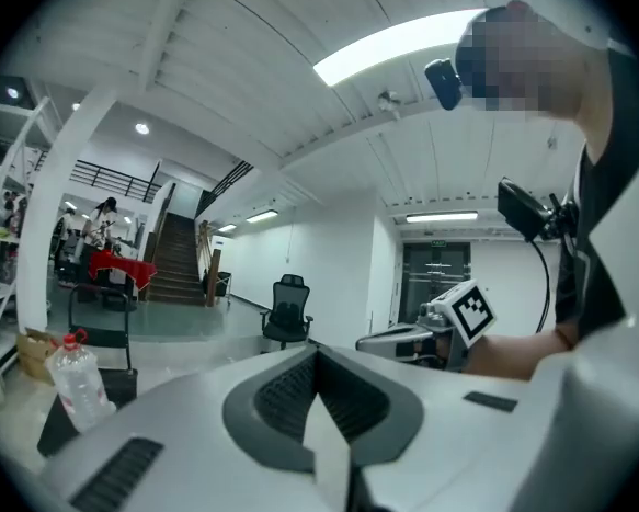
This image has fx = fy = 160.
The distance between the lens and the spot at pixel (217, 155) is 5.7m.
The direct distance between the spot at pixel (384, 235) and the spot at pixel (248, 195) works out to 2.8m.
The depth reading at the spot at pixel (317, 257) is 3.2m.
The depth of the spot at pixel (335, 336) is 2.6m.
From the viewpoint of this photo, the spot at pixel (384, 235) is 3.1m away.
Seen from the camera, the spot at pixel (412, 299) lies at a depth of 4.3m.
